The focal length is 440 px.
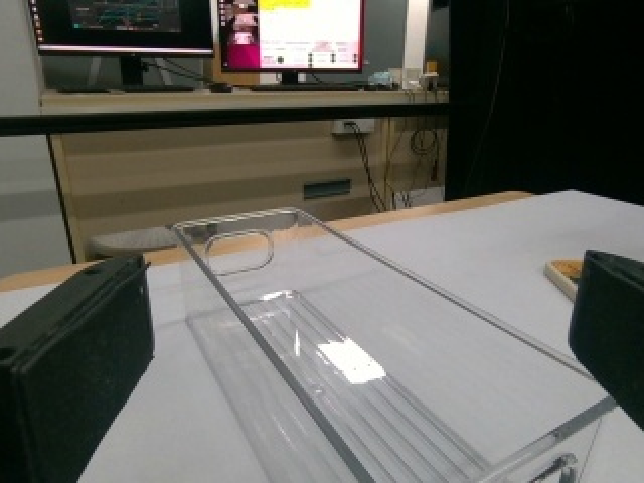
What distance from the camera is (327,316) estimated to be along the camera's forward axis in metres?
0.333

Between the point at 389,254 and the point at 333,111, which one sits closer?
the point at 389,254

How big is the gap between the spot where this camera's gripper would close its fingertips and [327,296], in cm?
21.5

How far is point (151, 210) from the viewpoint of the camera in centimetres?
145.0

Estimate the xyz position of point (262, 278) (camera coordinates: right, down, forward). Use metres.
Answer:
(-0.049, 0.031, 0.358)

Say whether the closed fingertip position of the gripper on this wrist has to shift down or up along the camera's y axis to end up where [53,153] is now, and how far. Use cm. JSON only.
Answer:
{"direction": "up", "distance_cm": 26.1}

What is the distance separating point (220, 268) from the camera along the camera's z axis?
332 mm

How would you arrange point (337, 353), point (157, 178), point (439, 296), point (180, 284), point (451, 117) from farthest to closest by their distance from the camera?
point (451, 117), point (157, 178), point (180, 284), point (337, 353), point (439, 296)

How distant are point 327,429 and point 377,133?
172.2 cm

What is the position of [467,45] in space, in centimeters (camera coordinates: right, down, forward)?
(49.1, -66.1, 147.3)

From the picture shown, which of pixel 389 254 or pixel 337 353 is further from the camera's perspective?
pixel 389 254

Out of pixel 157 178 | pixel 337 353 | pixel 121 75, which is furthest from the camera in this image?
pixel 121 75

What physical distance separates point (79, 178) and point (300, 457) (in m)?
1.378

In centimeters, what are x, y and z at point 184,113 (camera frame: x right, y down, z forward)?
(-34.7, -32.1, 109.1)

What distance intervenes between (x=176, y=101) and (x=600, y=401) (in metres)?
1.427

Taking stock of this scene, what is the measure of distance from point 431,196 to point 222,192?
97.6 centimetres

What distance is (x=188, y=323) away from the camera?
316 millimetres

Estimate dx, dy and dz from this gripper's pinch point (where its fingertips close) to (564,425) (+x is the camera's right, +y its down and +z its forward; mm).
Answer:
(64, 47, 17)

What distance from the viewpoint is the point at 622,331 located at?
0.080m

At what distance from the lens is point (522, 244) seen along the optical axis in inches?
19.13

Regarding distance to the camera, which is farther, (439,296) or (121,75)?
(121,75)

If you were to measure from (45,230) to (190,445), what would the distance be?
1296 mm

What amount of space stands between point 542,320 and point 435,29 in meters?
3.407

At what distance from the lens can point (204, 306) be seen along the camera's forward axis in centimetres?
25.9

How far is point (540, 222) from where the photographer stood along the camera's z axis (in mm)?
560

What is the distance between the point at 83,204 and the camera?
1339mm

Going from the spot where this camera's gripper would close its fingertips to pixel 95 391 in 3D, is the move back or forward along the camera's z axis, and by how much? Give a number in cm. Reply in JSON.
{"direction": "back", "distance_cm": 4.2}
